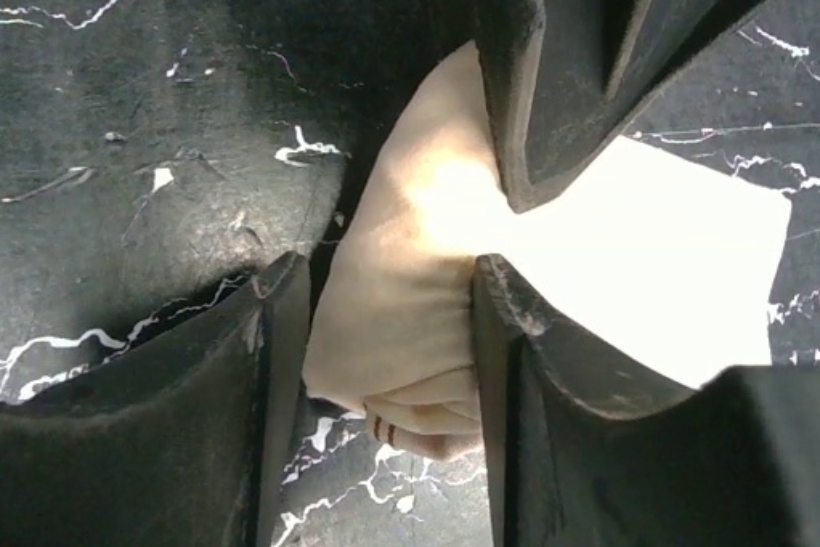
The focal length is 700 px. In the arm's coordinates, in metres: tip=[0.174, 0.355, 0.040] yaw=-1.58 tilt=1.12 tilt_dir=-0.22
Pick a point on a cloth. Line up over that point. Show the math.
Cloth: at (390, 347)
Where the gripper would land: (375, 270)
Gap right in the picture ≈ 0.003 m
Gap up in the picture ≈ -0.017 m
Picture right, in the arm's axes = (cos(yaw), sin(yaw)) = (cos(-1.58), sin(-1.58)) = (-0.009, -1.000)
Picture up, in the arm's axes = (-sin(yaw), cos(yaw)) = (1.000, -0.009)
Move = gap right × picture right + gap up × picture up = 0.003 × (-0.009, -1.000) + (-0.017) × (1.000, -0.009) = (-0.017, -0.003) m
New position = tip + move = (0.174, 0.355) + (-0.017, -0.003) = (0.157, 0.352) m
Length of the move = √((-0.017)² + (-0.003)²) = 0.017 m
Lined up before the move (within 0.02 m)? 0.017 < 0.02, so yes
